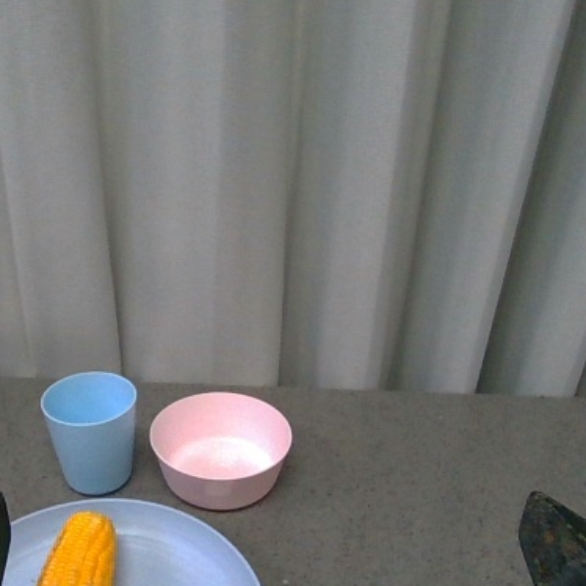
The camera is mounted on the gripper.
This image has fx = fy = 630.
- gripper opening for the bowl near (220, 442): 114 mm
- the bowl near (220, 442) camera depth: 581 mm
